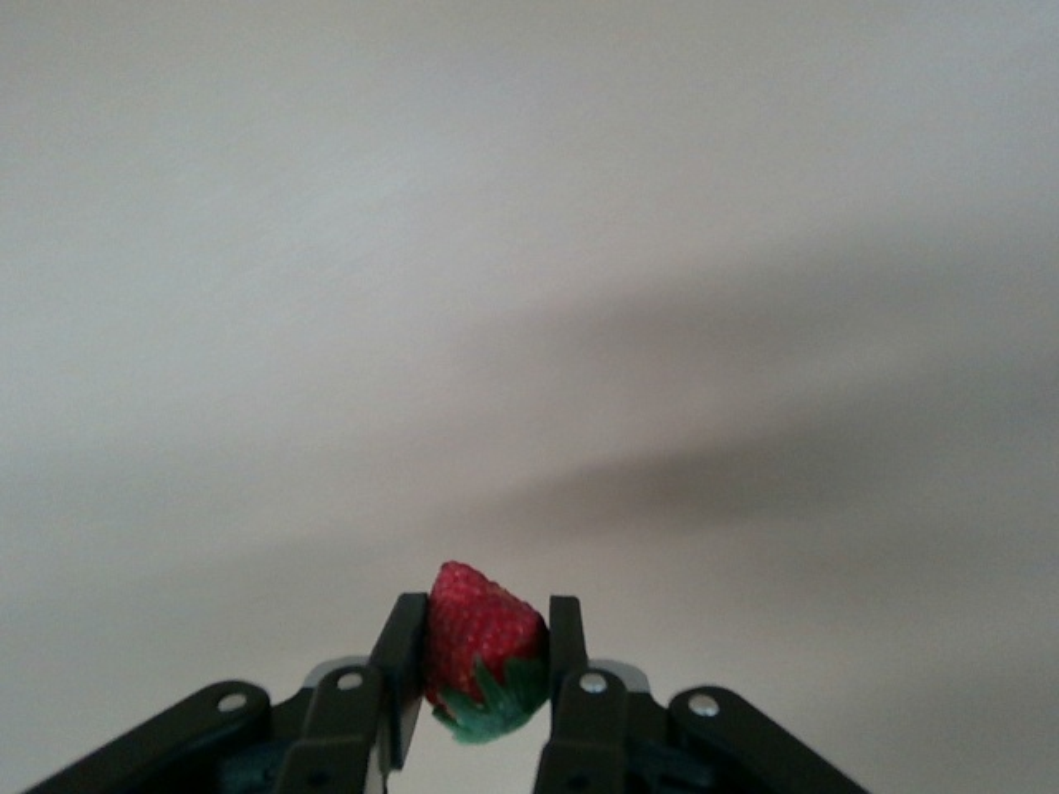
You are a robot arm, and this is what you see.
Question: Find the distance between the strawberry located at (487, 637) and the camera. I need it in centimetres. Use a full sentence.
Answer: The z-distance from the camera to the strawberry located at (487, 637) is 13.3 centimetres.

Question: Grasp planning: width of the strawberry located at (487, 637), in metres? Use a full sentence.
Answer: To grasp the strawberry located at (487, 637), the gripper must open about 0.026 metres.

